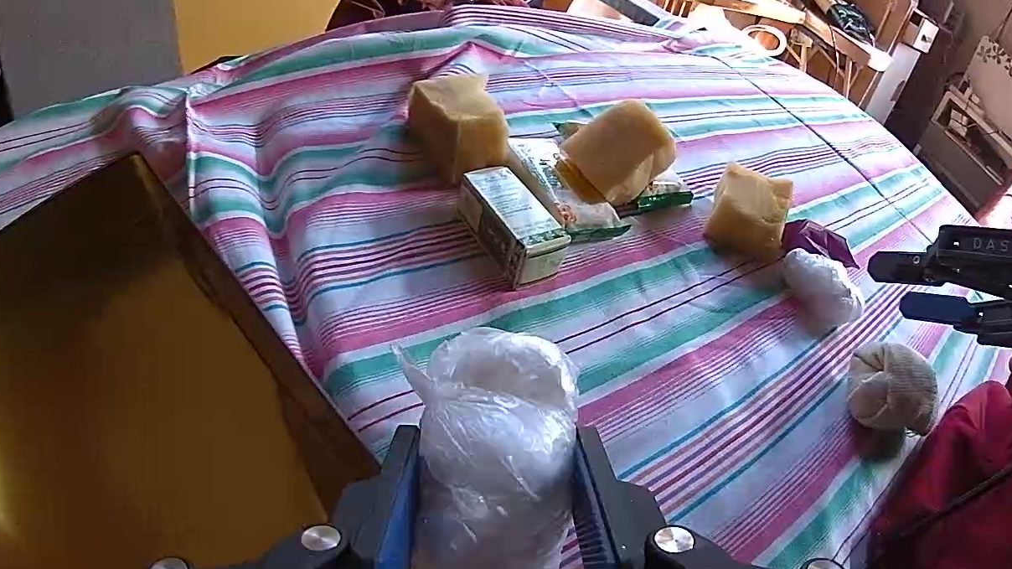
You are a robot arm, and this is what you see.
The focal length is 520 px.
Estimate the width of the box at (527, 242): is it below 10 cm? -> yes
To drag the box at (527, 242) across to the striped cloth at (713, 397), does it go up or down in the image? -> down
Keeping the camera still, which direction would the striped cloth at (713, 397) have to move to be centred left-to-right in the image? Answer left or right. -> left
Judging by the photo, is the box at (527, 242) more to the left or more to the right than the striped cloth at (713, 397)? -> left
